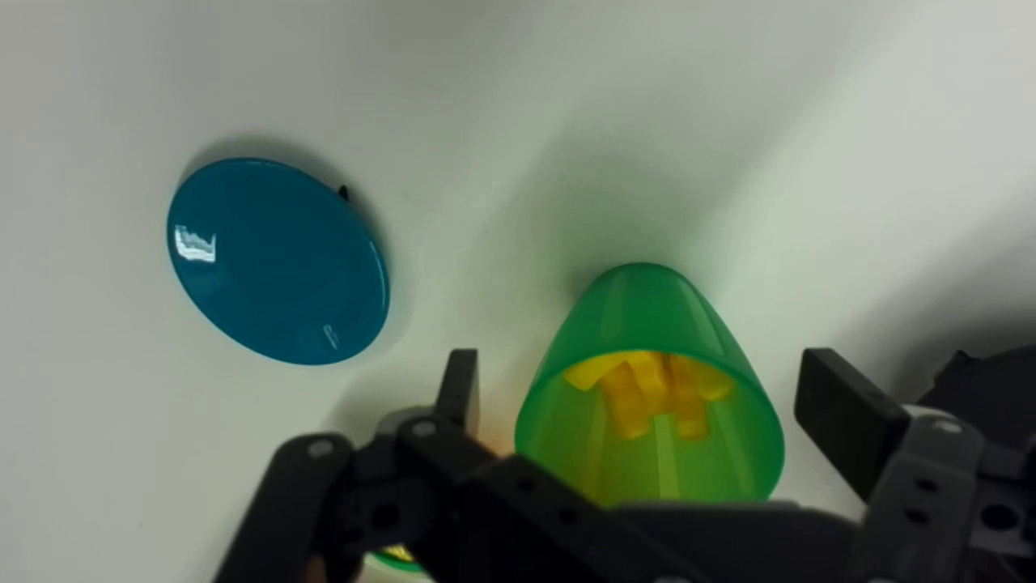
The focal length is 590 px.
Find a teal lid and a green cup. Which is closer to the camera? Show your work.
Teal lid: pixel (279, 261), depth ≈ 24.8 cm
Green cup: pixel (639, 308), depth ≈ 18.5 cm
Compare the depths: 18.5 < 24.8
Answer: green cup
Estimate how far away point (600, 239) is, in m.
0.23
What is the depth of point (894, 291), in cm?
22.1
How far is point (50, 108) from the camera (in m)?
0.23
